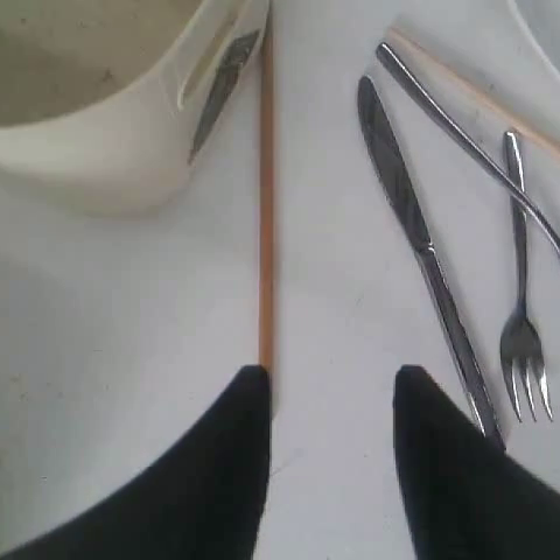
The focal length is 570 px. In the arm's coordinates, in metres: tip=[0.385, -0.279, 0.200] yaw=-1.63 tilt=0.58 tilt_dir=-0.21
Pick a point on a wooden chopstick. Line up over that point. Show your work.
Wooden chopstick: at (268, 64)
Where the gripper would land: (293, 391)
Offset right in the image ≈ -0.016 m
Offset up in the image ≈ 0.175 m
Image right, in the arm's axes = (cos(yaw), sin(yaw)) = (cos(-1.63), sin(-1.63)) = (-0.059, -0.998)
Image up, in the arm's axes = (-sin(yaw), cos(yaw)) = (0.998, -0.059)
Move = offset right * image right + offset up * image up = -0.016 * (-0.059, -0.998) + 0.175 * (0.998, -0.059) = (0.176, 0.006) m
Goal = tip + move = (0.385, -0.279) + (0.176, 0.006) = (0.561, -0.273) m
Distance to move = sqrt(0.176^2 + 0.006^2) = 0.176 m
Lined up already (within 0.02 m)? 0.176 >= 0.02, so no
